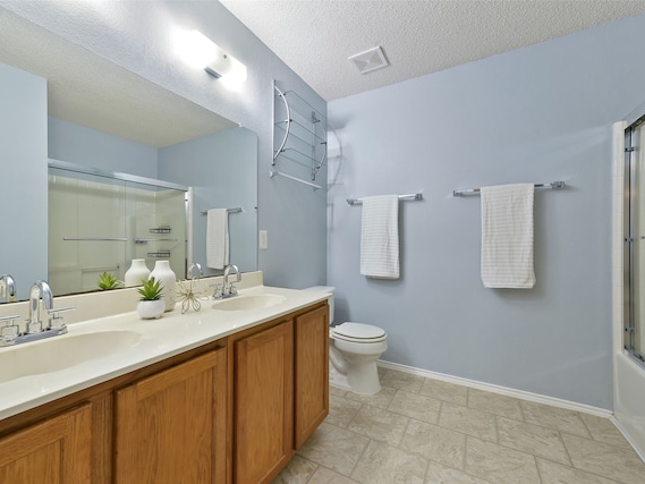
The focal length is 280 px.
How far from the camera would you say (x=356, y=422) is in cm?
165

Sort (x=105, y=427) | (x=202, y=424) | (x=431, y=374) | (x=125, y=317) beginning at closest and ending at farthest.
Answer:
1. (x=105, y=427)
2. (x=202, y=424)
3. (x=125, y=317)
4. (x=431, y=374)

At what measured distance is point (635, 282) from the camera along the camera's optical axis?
164 centimetres

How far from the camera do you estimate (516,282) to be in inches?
74.0

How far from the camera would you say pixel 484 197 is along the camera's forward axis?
6.52 ft

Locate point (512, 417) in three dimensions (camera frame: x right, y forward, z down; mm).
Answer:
(1161, 1721, 1075)

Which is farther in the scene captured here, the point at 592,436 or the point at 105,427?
the point at 592,436

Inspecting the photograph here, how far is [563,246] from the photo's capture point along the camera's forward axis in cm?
186

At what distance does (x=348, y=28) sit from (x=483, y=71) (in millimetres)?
1071

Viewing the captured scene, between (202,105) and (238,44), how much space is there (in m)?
0.54

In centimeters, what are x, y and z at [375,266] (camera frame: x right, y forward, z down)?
(44, 231, 21)

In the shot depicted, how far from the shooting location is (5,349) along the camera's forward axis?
2.30 ft

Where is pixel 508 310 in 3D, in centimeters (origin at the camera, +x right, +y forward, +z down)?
(130, 198, 48)

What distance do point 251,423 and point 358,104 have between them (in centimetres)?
247

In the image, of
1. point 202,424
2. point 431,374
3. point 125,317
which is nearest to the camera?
point 202,424

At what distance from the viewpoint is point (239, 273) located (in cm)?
156

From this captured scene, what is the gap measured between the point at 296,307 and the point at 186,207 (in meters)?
0.75

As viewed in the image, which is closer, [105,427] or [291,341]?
[105,427]

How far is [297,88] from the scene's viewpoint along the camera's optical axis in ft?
7.21

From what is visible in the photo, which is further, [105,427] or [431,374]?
[431,374]

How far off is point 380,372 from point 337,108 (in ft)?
7.78

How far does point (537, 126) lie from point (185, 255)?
7.79ft

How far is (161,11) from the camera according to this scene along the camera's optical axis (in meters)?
1.24
